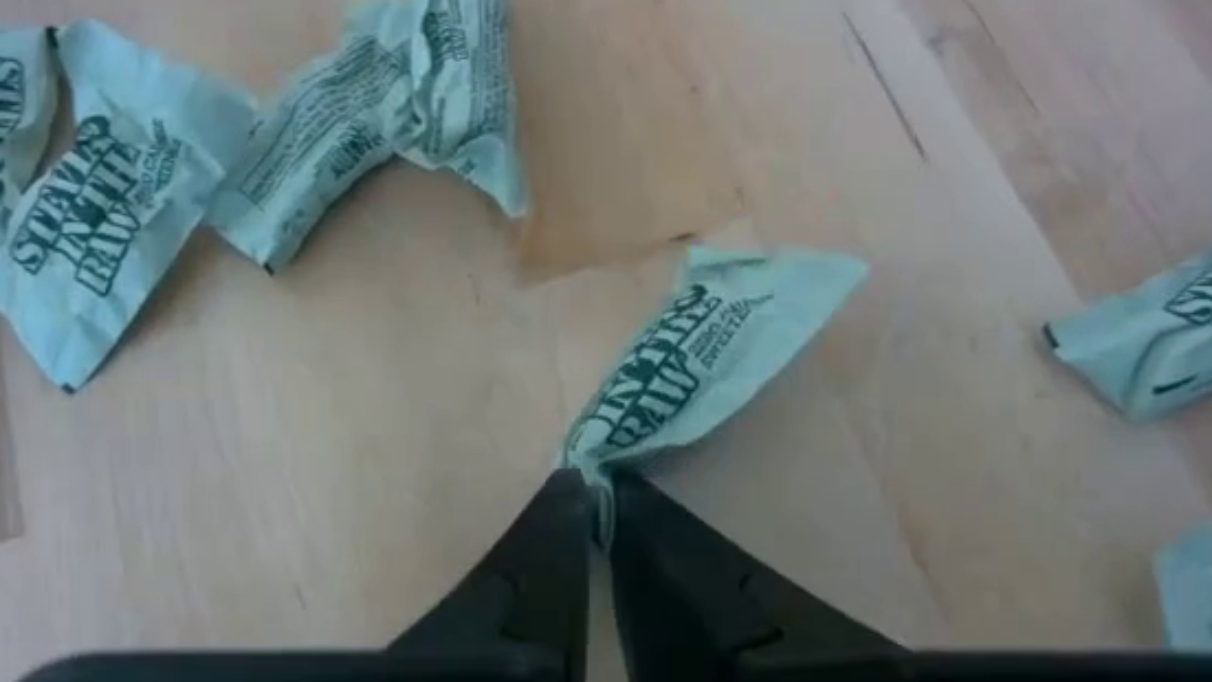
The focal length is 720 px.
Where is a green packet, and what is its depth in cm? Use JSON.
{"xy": [755, 302], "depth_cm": 10.9}
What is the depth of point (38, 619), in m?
0.110
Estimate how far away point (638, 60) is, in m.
0.136
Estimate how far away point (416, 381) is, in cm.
11.9
